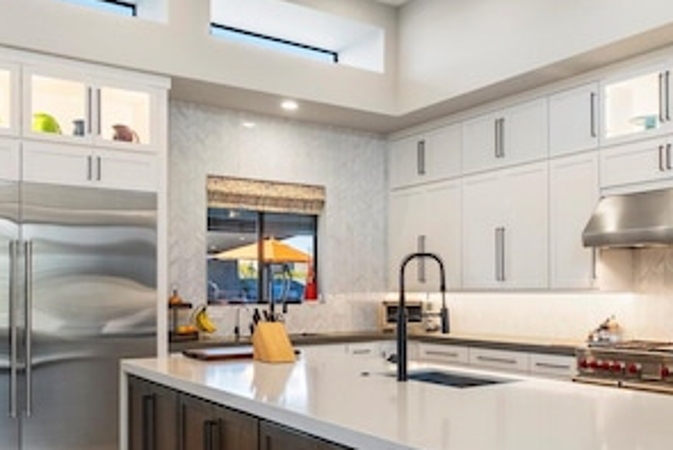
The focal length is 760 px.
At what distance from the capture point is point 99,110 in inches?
217

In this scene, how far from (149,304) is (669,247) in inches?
143

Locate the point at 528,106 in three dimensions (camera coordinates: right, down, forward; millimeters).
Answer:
(1449, -891, 5615)

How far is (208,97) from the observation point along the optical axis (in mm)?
6240

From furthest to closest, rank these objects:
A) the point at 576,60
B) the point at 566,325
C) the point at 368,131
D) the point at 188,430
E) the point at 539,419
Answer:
the point at 368,131 > the point at 566,325 > the point at 576,60 > the point at 188,430 > the point at 539,419

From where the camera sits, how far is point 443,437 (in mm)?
1867

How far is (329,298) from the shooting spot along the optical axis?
22.7ft

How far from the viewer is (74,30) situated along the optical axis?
539 cm

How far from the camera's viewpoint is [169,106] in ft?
21.0

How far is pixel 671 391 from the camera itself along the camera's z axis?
13.0 feet

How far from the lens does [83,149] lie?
17.9 feet

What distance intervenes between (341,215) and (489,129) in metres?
1.70

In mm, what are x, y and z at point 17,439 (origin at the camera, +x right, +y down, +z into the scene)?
(-1998, 1383, 5137)

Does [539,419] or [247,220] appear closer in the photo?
[539,419]

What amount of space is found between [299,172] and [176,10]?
5.66 feet

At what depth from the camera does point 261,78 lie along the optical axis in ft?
19.7

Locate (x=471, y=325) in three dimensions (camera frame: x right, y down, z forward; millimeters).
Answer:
(1215, 904, 6657)

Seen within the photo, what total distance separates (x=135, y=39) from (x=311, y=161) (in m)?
1.88

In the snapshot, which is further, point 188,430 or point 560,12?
point 560,12

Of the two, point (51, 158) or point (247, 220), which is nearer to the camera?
point (51, 158)

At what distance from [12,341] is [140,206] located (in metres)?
1.19

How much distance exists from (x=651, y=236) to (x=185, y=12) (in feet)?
11.8

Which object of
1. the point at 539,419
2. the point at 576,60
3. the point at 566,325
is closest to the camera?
the point at 539,419
